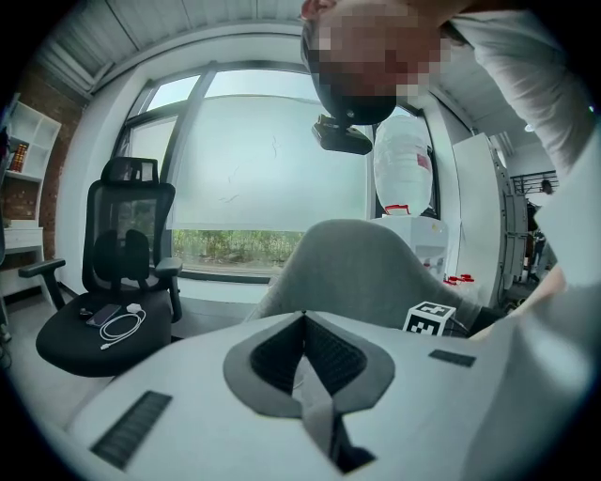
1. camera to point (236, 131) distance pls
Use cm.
Roughly 89.5 centimeters.
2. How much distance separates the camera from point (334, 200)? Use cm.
Roughly 104.6 centimeters.
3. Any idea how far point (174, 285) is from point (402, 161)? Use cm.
Roughly 100.1 centimeters.
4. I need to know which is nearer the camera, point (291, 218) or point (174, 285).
Point (174, 285).
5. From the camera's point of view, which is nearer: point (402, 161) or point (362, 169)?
Point (402, 161).
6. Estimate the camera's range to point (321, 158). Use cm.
Roughly 100.8 centimeters.
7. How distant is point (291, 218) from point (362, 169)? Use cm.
Roughly 74.2 centimeters.
